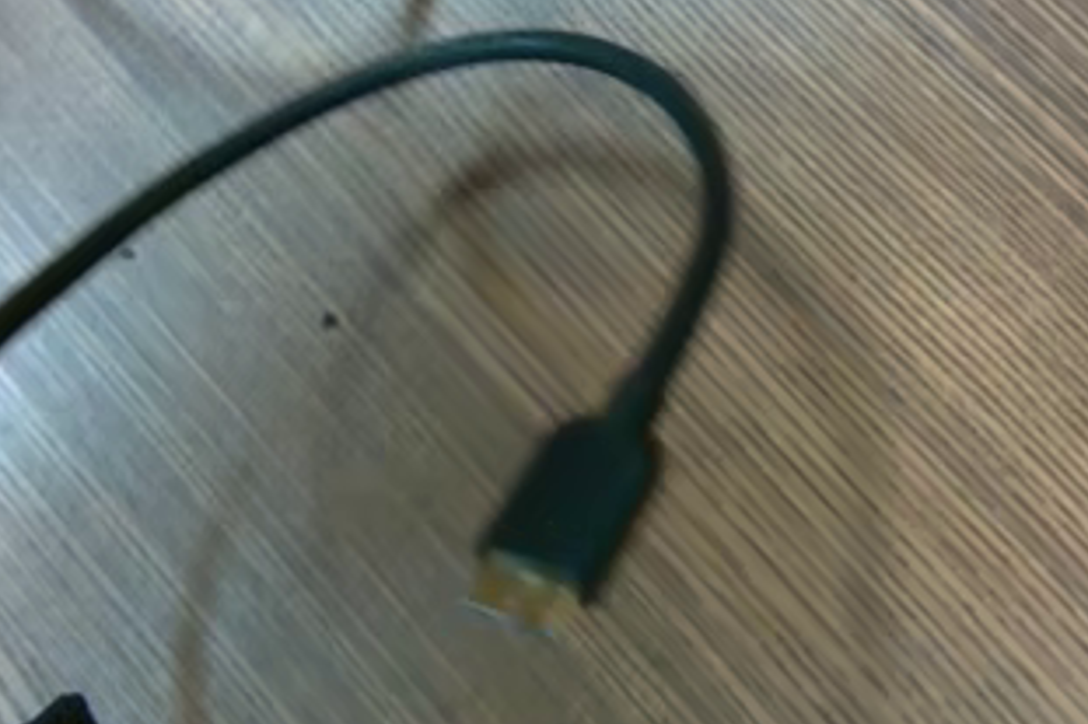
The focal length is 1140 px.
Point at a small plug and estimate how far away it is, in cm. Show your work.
Pixel: (568, 515)
Opposite edges: (514, 619), (612, 422)
Apparent span = sqrt((612 - 514)^2 + (619 - 422)^2) = 220 px
Physical span ≈ 4.4 cm
Distance = focal length * physical span / apparent span = 1140 * 4.4 / 220 = 22.8 cm
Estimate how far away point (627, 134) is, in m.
0.224
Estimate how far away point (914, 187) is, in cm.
21.4
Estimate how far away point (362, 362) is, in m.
0.232
